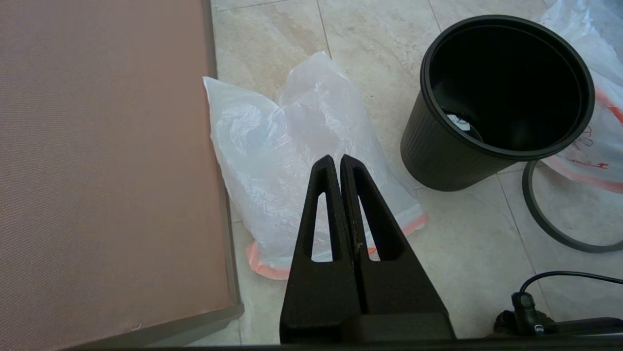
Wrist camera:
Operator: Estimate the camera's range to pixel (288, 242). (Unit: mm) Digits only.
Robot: 573
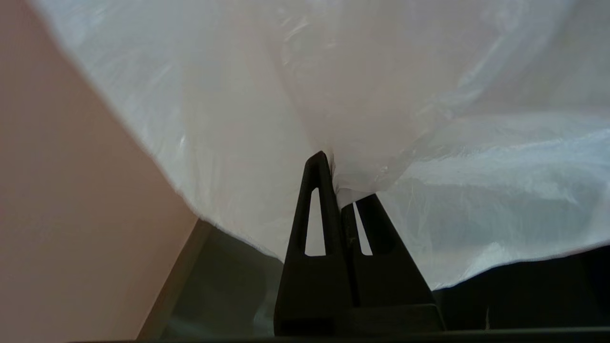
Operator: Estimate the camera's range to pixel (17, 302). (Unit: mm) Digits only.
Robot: 226
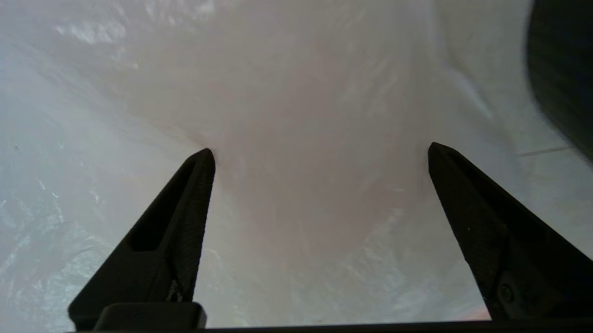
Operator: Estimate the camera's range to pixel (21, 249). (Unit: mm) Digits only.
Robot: 188
